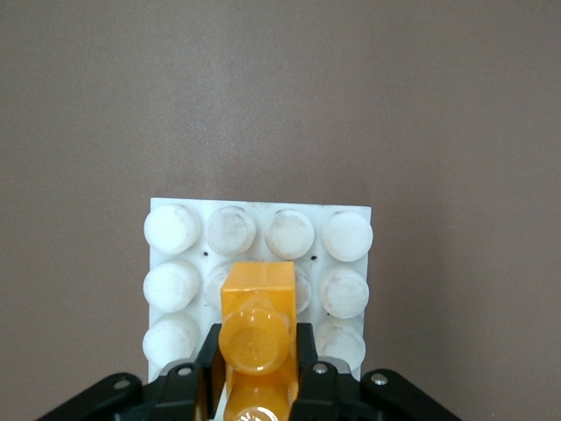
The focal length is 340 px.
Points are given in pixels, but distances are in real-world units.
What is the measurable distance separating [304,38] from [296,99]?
0.036 m

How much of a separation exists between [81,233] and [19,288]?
1.96 inches

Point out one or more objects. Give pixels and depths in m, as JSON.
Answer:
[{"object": "yellow block", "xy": [256, 329], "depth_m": 0.123}]

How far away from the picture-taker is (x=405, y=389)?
103 mm

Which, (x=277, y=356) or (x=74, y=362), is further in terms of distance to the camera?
(x=74, y=362)

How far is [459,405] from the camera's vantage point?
0.214m

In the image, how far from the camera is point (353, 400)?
107mm

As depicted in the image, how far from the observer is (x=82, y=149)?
197mm

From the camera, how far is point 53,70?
19.4 centimetres

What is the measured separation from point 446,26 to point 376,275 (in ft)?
0.506

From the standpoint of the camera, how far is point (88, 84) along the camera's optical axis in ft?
0.641

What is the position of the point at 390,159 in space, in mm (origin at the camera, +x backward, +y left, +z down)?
(-203, -64, -33)

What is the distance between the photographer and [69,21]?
0.193 meters

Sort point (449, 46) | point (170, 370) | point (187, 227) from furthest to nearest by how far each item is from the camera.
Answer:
point (449, 46) > point (187, 227) > point (170, 370)

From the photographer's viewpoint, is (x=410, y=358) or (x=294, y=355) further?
(x=410, y=358)

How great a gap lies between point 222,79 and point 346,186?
9.6cm

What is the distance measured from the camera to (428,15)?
19.9cm

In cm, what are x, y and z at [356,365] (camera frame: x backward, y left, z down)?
(-18.8, -4.1, 8.4)
